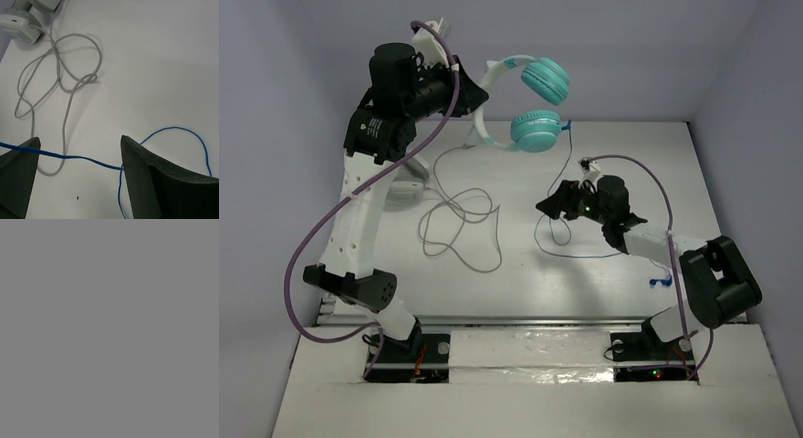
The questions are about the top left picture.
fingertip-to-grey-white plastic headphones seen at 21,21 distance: 0.376 meters
